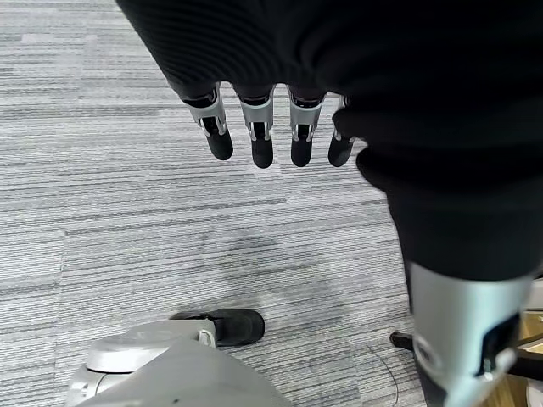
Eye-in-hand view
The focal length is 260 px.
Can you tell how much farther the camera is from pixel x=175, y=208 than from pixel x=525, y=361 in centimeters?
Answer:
It's 28.3 centimetres deeper.
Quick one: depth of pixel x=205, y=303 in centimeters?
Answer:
The depth is 54.1 centimetres.
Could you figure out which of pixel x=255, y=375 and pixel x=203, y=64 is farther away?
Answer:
The more distant is pixel x=255, y=375.
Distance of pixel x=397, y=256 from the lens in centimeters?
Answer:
Roughly 65.1 centimetres from the viewpoint.
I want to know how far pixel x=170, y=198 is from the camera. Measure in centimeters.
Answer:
59.0 centimetres from the camera.
